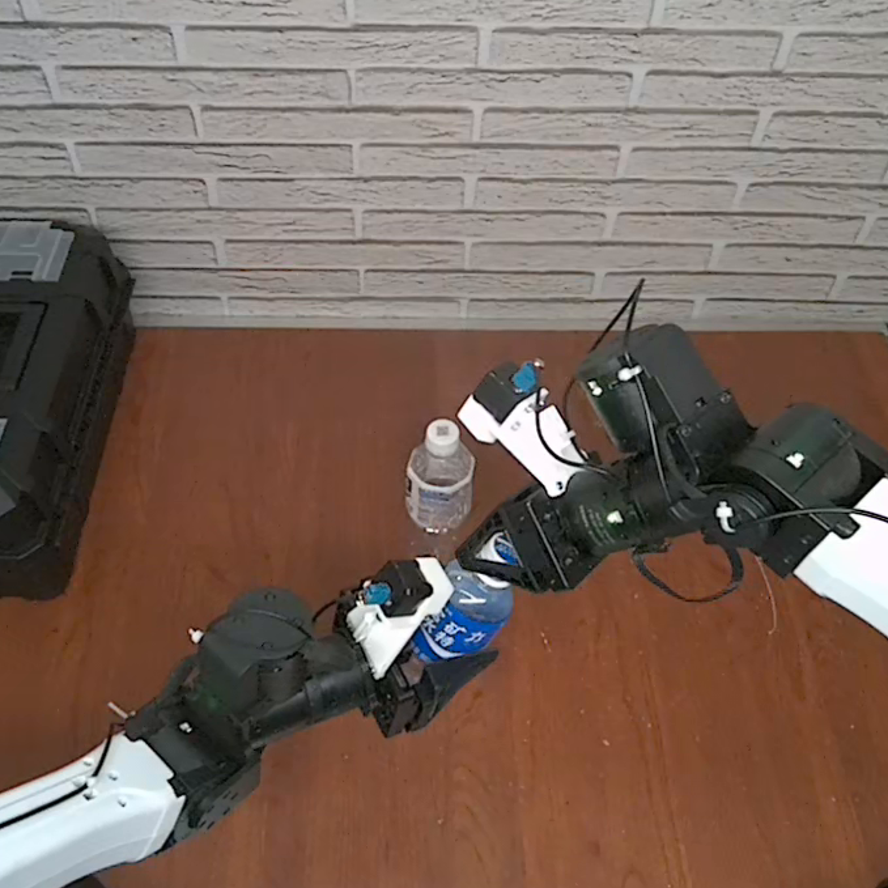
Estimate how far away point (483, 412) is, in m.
0.637
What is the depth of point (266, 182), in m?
1.106
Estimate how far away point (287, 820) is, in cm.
84.7
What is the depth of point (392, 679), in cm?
67.1
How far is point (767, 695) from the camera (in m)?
0.926
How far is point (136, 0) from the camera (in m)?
0.937
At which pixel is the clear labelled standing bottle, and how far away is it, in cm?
(441, 483), 87.1 cm
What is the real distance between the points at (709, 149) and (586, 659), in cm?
58.3
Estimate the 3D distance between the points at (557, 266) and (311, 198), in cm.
32.1
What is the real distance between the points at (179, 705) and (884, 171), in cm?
96.3
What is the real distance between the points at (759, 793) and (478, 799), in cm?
25.9
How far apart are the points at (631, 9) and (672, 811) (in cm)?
76.7
